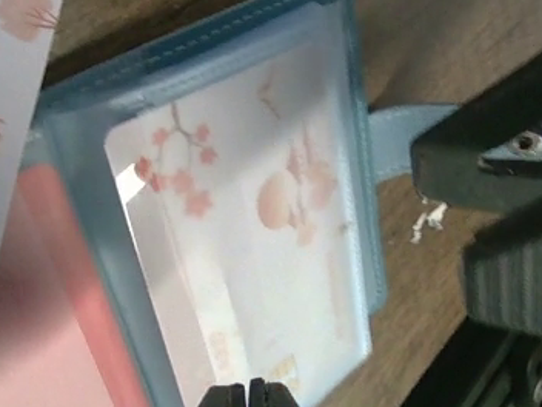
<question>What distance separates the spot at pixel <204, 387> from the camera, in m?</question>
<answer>0.133</answer>
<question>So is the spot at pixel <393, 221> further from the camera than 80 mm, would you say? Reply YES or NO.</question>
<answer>YES</answer>
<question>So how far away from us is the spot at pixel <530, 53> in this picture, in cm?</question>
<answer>23.0</answer>
